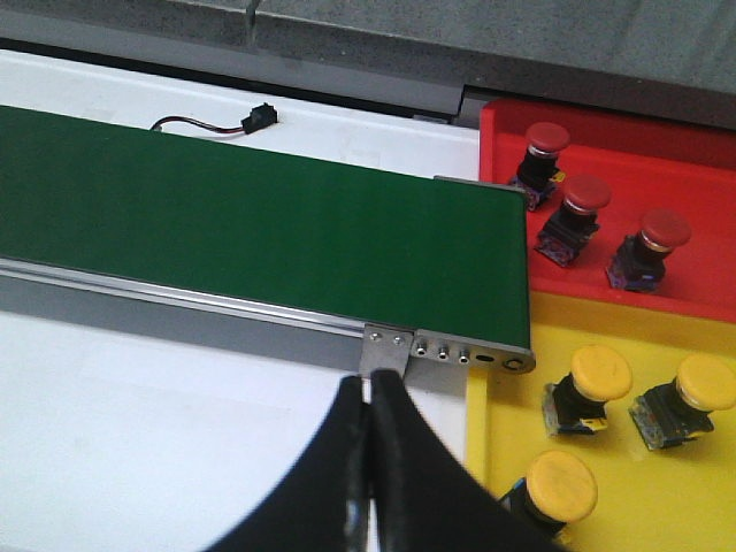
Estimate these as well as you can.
Question: Where along the depth axis is the point at (447,138), counting from the camera? [mm] Answer in a sentence.
Answer: The distance between the lens and the point at (447,138) is 614 mm.

Question: Where along the depth axis is the point at (429,221), counting from the camera? [mm] Answer in a sentence.
Answer: The distance between the lens and the point at (429,221) is 434 mm.

Question: Where along the depth axis is the point at (52,445), counting from the camera? [mm] Answer in a sentence.
Answer: The distance between the lens and the point at (52,445) is 377 mm.

Question: Where along the depth axis is the point at (217,409), counting from the camera? [mm] Answer in a sentence.
Answer: The distance between the lens and the point at (217,409) is 401 mm.

Question: Where along the depth axis is the point at (612,90), counting from the camera? [mm] Answer in a sentence.
Answer: The distance between the lens and the point at (612,90) is 555 mm.

